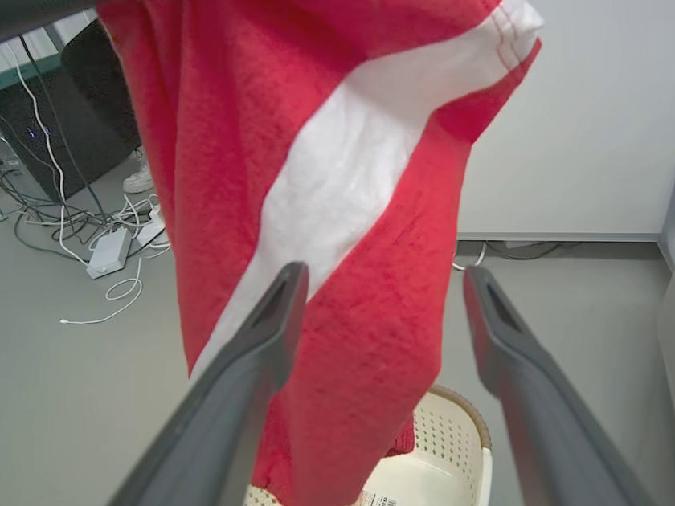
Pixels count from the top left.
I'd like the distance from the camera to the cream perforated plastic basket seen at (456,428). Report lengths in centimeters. 44.7 centimeters
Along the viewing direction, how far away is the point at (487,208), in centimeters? 73.9 centimeters
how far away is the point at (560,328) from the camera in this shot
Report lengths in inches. 25.2 inches
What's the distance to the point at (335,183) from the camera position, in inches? 4.8 inches
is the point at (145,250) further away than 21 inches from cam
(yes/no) yes
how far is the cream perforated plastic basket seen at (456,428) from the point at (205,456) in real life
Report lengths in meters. 0.455 meters
